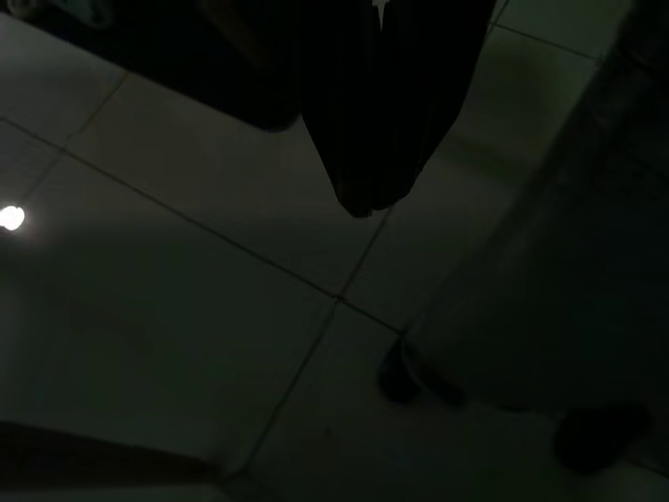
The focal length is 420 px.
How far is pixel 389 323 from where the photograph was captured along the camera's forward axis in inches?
22.51

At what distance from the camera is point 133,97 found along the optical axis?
2.562ft

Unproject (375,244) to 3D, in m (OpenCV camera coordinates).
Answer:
(0.057, -0.024, 0.607)

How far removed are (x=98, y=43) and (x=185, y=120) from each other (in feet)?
0.814

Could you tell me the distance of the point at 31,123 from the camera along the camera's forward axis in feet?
2.592

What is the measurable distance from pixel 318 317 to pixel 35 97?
72.5cm

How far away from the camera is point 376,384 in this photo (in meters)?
0.554

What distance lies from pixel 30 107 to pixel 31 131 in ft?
0.172

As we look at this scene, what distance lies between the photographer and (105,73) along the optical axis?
0.801m

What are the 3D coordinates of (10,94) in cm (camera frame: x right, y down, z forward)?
(-64.9, -33.1, 81.7)

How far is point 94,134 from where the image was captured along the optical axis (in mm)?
770

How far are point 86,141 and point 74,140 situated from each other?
0.98 inches

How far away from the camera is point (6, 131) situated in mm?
806

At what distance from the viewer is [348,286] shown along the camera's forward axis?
1.954 ft

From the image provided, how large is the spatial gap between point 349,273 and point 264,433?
0.801ft

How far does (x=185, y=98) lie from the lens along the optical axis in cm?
76.0

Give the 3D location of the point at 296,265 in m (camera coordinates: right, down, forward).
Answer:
(-0.060, 0.007, 0.614)
